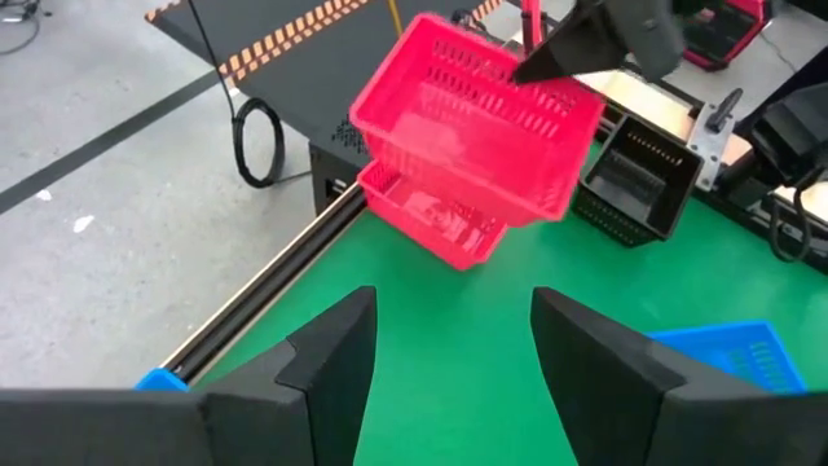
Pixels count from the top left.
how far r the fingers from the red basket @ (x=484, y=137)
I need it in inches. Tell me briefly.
That's about 10.6 inches.
